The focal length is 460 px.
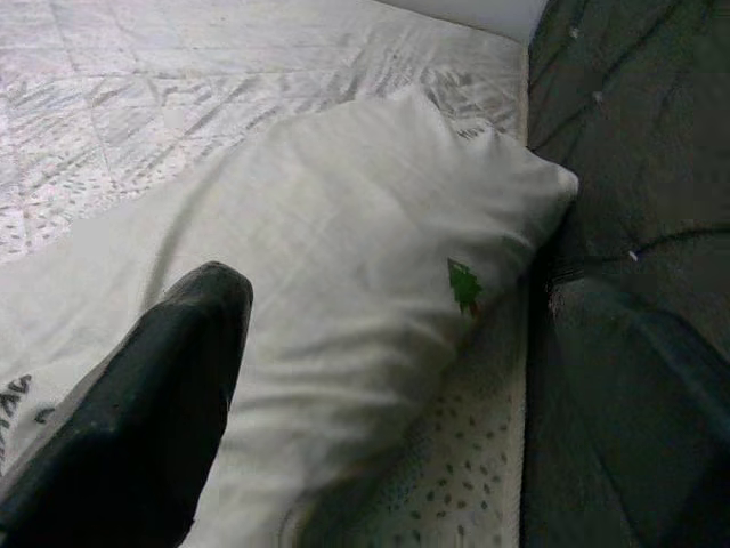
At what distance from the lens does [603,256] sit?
41.6 centimetres

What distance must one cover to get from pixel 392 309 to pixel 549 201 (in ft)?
0.891

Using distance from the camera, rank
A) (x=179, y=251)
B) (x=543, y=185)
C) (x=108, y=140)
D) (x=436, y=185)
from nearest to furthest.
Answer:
(x=179, y=251), (x=436, y=185), (x=543, y=185), (x=108, y=140)

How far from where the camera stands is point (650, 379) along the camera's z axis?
0.230 ft

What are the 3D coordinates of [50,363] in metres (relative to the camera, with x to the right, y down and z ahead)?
(-0.192, 0.056, 0.284)

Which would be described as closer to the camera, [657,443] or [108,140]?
[657,443]

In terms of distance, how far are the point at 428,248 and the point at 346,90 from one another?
57.1cm

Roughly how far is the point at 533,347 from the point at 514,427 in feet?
0.308

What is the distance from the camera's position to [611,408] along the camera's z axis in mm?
80

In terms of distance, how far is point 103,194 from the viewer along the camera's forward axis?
562 mm

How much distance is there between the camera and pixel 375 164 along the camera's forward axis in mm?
421

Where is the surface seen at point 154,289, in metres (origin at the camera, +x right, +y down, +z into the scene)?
(-0.137, 0.012, 0.302)

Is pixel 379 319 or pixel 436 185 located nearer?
pixel 379 319

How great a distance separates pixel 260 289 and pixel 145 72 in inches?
25.27

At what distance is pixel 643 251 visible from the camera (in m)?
0.351

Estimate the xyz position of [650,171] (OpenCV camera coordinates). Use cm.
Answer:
(23.3, -8.2, 37.8)

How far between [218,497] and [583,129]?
555 mm

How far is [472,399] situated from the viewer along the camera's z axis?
1.518 ft

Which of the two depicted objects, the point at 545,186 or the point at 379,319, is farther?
the point at 545,186

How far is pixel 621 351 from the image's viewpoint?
0.256ft

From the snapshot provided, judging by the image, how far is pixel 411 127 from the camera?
1.611ft

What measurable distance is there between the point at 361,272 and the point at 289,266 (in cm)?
5.2

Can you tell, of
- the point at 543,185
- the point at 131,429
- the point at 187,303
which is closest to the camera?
the point at 131,429
